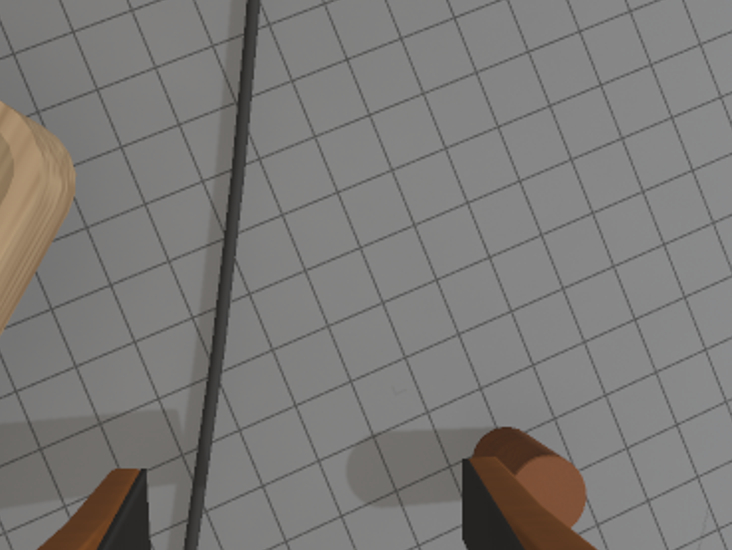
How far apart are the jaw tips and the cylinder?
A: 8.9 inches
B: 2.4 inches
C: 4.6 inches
B
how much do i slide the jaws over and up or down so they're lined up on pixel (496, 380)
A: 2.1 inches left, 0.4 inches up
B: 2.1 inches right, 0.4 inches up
B
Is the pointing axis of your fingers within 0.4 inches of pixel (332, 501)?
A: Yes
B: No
B
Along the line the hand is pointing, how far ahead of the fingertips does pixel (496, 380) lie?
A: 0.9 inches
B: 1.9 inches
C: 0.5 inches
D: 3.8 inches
B
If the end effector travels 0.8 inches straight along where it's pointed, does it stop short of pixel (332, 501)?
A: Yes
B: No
A
